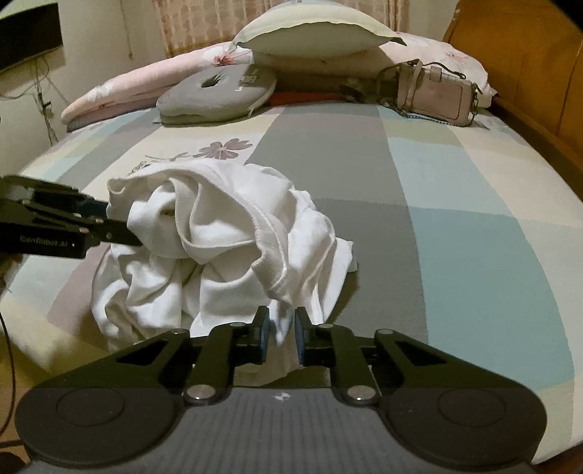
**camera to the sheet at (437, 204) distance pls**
~30.9 centimetres.

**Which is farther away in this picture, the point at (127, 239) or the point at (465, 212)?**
The point at (465, 212).

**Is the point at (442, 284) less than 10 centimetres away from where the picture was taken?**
No.

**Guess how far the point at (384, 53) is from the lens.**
~60.5 centimetres.

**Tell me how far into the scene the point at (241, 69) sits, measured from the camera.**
~66.5 centimetres.

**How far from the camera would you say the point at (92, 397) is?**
~4.5 centimetres.

